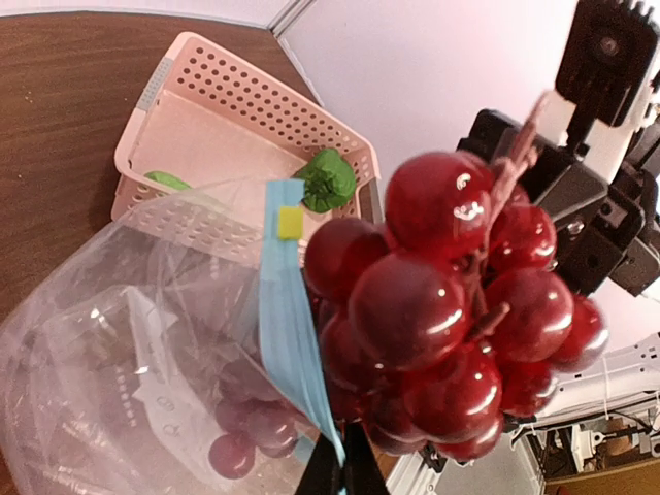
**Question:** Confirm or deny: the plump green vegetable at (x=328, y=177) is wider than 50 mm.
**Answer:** Yes.

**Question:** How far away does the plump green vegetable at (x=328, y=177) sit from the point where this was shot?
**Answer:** 40.3 cm.

